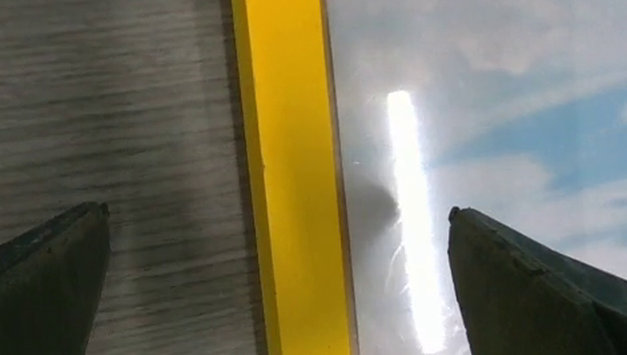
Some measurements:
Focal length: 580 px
How far would I have to move to get from the surface at x=165, y=91 to the surface at x=447, y=164 in a straight line?
Looks like 9.0 cm.

From where this photo was taken, how far away is the surface at x=617, y=21?
20.0 cm or so.

Is the surface at x=437, y=283 farther from the camera than the surface at x=165, y=91, or is it the other way around?
The surface at x=437, y=283 sits farther back.

Which is nearer to the camera, would you say: the surface at x=1, y=107 or the surface at x=461, y=41?
The surface at x=1, y=107, by the look of it.

